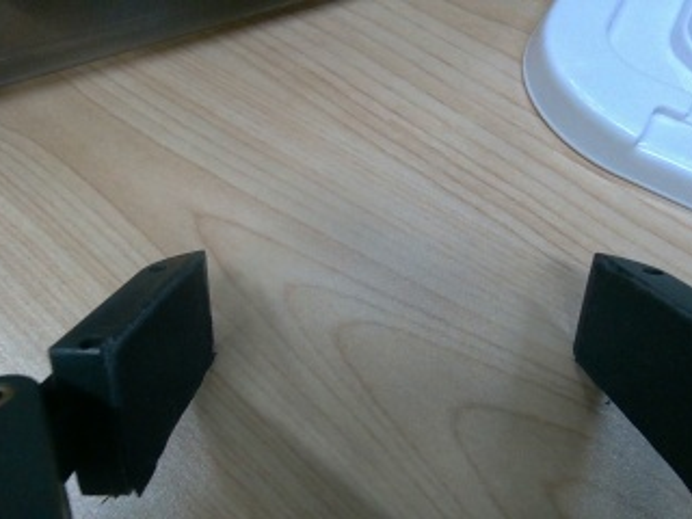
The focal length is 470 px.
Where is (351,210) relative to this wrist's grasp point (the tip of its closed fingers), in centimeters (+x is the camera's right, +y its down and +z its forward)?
(-0.8, -1.9, 0.6)

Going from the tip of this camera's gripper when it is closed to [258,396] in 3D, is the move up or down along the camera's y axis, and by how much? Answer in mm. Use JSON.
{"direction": "down", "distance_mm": 22}

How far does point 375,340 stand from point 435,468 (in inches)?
1.10

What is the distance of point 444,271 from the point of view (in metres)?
0.110

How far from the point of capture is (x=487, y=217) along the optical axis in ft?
0.383

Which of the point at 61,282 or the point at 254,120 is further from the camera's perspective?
the point at 254,120

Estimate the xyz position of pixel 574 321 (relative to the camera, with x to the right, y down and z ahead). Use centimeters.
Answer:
(5.1, 1.4, 10.4)

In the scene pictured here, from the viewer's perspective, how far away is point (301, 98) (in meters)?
0.136

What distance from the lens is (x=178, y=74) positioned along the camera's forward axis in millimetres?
142

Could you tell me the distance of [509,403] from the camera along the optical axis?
0.096 m

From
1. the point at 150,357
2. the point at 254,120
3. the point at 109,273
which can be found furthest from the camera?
the point at 254,120

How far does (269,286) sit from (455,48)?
96mm

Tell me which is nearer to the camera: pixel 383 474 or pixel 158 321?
pixel 158 321

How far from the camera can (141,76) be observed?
14.2cm

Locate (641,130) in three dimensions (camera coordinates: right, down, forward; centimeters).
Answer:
(7.3, -3.2, 11.5)

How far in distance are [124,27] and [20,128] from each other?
0.143 feet

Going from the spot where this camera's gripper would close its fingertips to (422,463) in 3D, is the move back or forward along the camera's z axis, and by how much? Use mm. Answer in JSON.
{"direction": "back", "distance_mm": 22}

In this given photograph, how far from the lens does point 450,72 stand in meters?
0.141

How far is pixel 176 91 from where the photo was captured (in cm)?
13.8

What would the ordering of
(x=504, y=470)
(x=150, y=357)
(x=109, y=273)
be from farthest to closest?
(x=109, y=273) > (x=504, y=470) > (x=150, y=357)

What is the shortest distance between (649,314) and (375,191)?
0.068 metres

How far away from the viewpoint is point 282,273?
110mm

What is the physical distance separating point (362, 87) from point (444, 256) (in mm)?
60

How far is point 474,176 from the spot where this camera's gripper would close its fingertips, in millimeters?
39

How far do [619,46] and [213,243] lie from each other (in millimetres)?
124

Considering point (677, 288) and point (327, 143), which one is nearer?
point (677, 288)

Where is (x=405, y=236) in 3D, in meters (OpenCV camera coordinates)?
(0.014, -0.006, 0.114)
